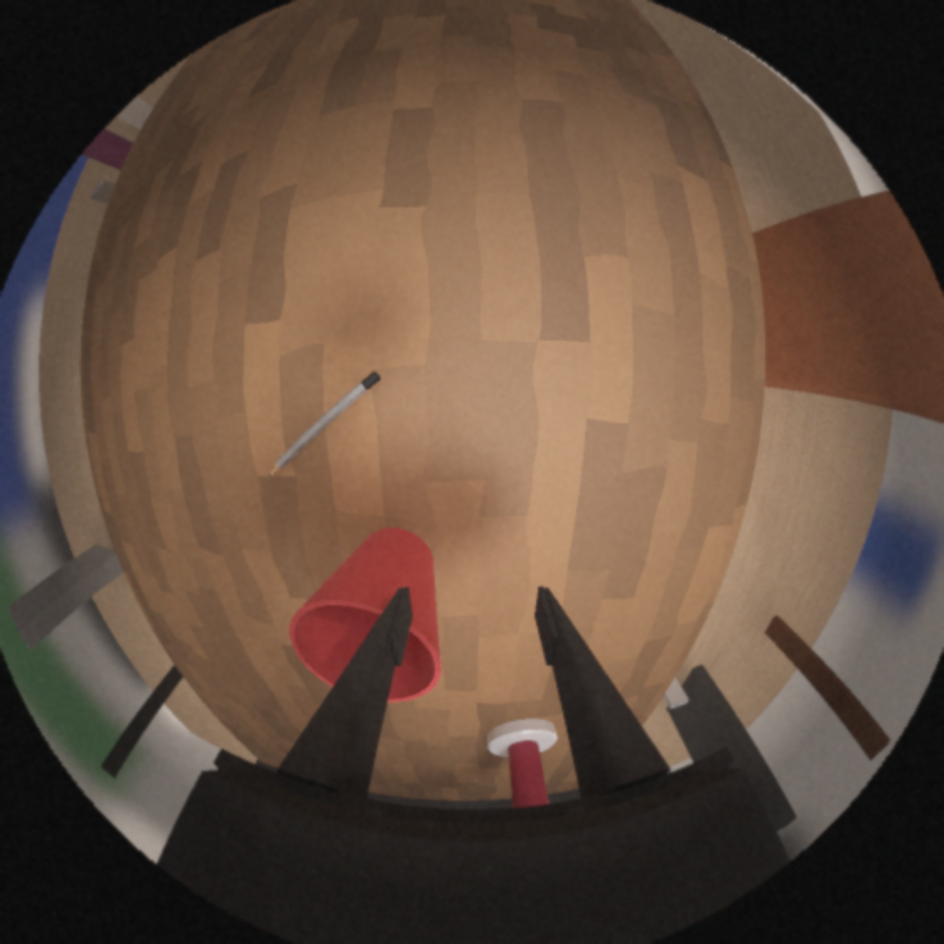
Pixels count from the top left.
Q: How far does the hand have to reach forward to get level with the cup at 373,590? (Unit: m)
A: Counting only the direction the gripper points, the cup at 373,590 is ahead of the jaw tips by 0.010m.
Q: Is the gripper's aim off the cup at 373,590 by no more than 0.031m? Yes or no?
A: No
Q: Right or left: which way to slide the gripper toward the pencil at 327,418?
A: Measured against the claw, the pencil at 327,418 lies left.
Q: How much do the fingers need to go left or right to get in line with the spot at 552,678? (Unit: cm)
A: The sideways correction needed to align the end effector with the spot at 552,678 is 8.3cm to the right.
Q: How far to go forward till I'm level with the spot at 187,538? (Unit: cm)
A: To be level with the spot at 187,538, the gripper must still advance 9.3cm.
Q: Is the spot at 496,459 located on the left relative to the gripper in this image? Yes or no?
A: No
